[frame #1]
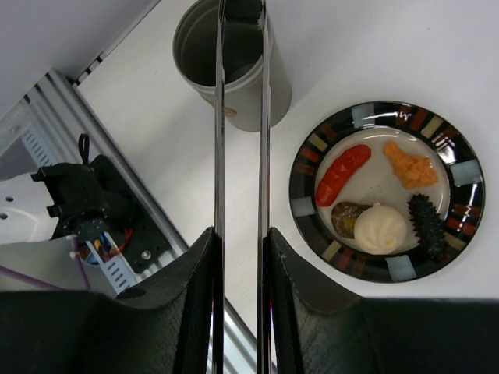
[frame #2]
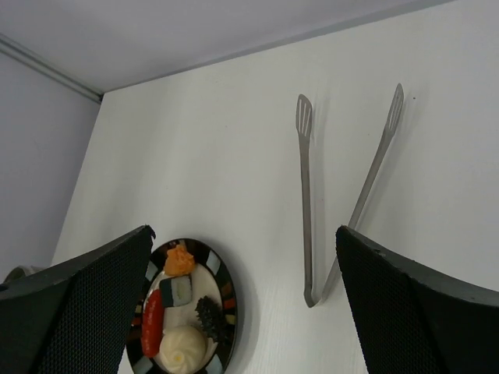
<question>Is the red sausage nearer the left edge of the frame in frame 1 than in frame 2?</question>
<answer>no</answer>
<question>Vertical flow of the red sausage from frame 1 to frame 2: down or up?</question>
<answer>down</answer>
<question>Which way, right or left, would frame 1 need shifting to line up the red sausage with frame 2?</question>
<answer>left</answer>
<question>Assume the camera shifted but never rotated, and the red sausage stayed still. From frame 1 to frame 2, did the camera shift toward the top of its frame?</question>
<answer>yes</answer>
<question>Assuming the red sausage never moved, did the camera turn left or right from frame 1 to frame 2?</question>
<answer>right</answer>
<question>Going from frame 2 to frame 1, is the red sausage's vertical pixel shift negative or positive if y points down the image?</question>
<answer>negative</answer>
